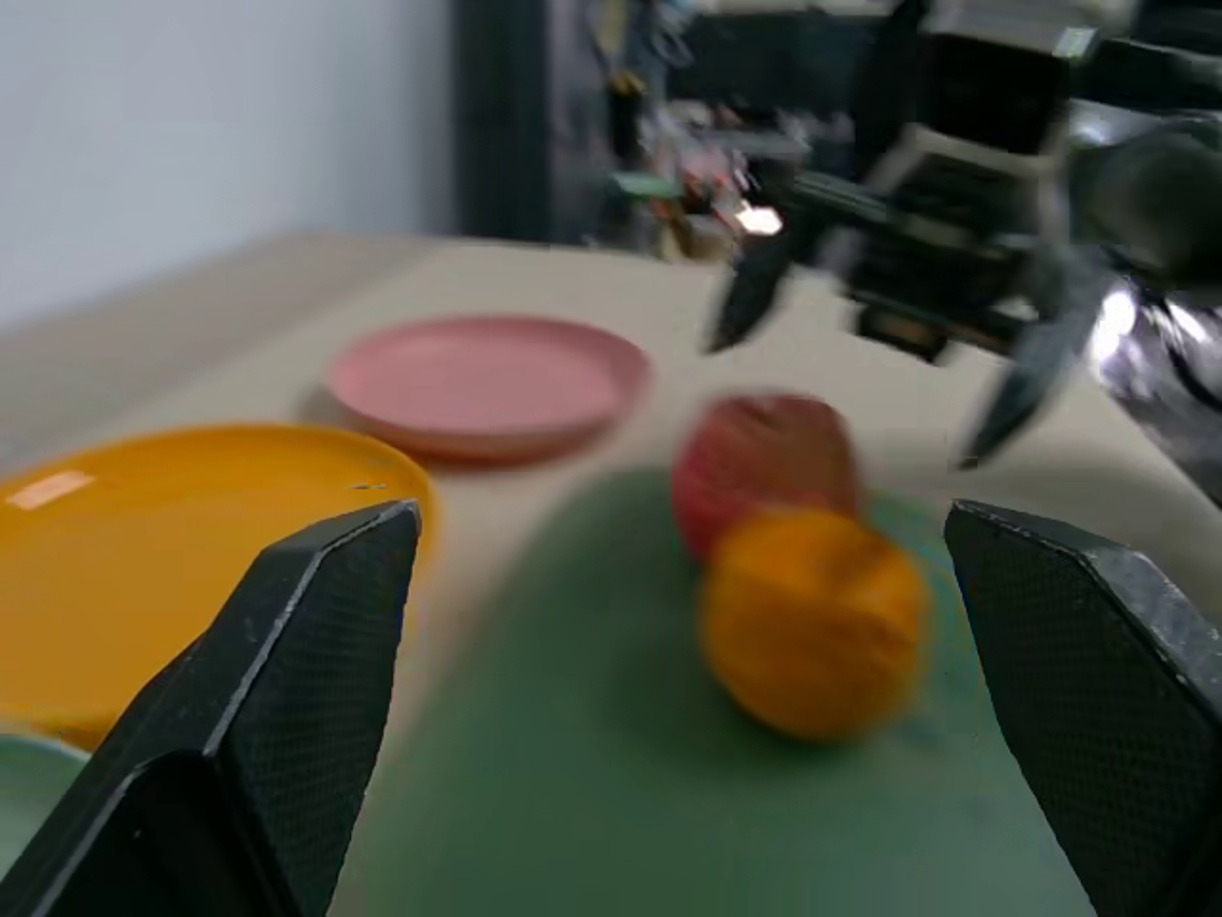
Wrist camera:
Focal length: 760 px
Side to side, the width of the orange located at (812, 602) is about 7 cm.
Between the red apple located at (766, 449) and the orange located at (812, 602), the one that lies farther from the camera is the red apple.
